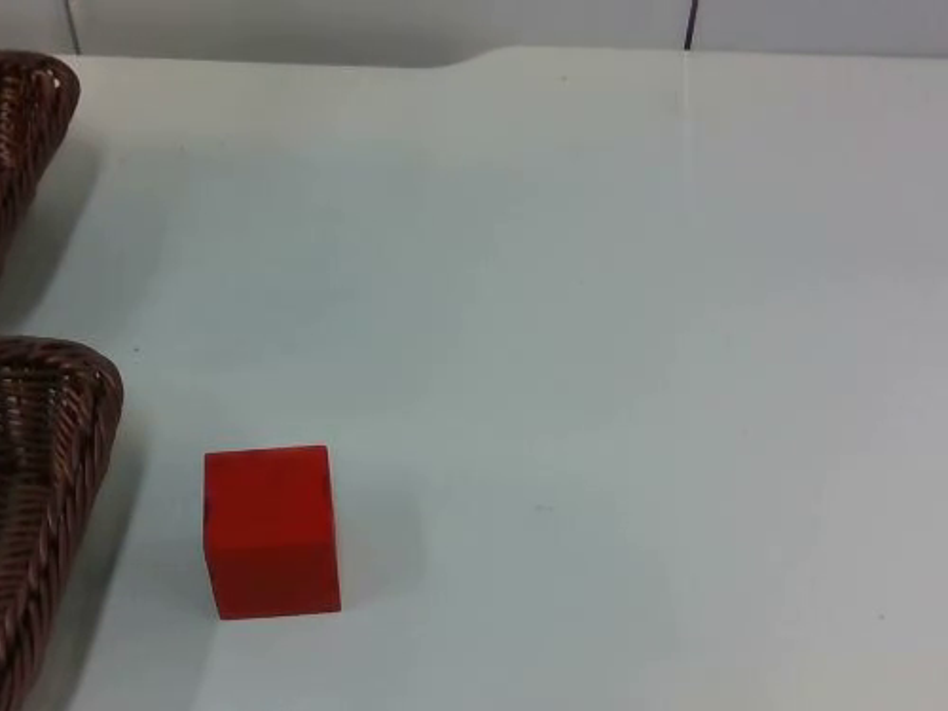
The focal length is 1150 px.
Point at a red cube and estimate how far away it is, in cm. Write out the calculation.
Location: (270, 533)
Edge pixels: (263, 450), (275, 617)
Apparent size = sqrt((275 - 263)^2 + (617 - 450)^2) = 167 px
Real size: about 6.7 cm
Distance from the camera = focal length * real size / apparent size = 1150 * 6.7 / 167 = 46.1 cm
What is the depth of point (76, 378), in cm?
46.8
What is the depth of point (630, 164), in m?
0.65
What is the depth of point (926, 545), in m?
0.47
